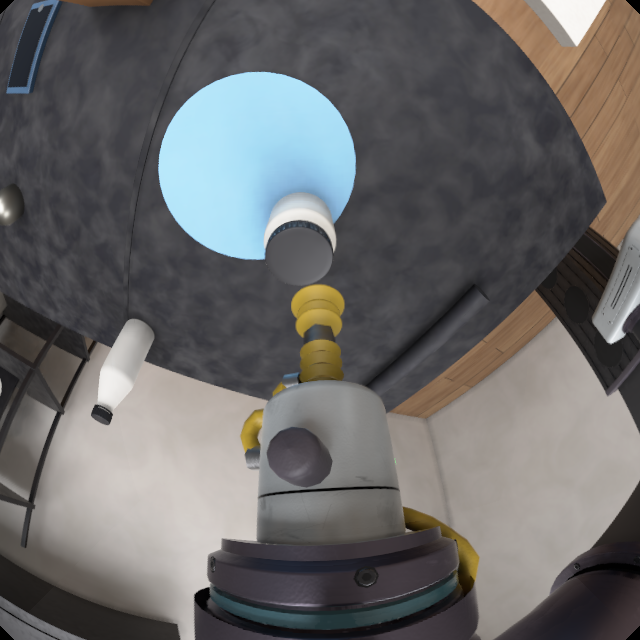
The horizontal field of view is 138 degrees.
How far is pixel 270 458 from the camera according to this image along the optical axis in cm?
4.8

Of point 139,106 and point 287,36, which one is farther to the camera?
point 139,106

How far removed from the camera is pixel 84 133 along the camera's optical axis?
17.2 centimetres

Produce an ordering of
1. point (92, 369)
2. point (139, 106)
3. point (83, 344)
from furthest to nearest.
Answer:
point (92, 369), point (83, 344), point (139, 106)

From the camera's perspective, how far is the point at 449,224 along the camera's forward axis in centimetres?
29.4

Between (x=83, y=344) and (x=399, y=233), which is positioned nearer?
(x=399, y=233)

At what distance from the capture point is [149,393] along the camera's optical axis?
130.2 cm

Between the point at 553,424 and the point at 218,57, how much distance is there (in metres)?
2.280

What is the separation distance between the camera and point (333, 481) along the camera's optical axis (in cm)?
5.1

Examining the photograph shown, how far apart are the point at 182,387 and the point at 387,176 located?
5.287 ft

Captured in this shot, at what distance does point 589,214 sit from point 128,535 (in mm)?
1870

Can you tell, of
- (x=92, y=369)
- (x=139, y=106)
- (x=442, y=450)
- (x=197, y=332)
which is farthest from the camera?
(x=442, y=450)

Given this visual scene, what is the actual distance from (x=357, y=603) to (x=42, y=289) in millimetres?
624

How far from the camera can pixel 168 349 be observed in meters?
0.434

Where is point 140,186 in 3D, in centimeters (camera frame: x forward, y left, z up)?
(23.8, 21.2, 15.8)

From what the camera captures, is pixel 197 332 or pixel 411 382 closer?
pixel 197 332

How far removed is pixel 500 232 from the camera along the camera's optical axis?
0.298 m

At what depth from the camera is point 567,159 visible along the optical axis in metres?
0.207

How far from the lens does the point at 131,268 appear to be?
1.028 feet

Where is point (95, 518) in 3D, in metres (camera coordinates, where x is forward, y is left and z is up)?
(0.681, 1.064, -0.940)

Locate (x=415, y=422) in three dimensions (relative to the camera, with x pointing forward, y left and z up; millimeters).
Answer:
(2296, -907, -974)

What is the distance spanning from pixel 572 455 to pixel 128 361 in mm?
2240

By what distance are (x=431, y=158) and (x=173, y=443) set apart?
1.580 m
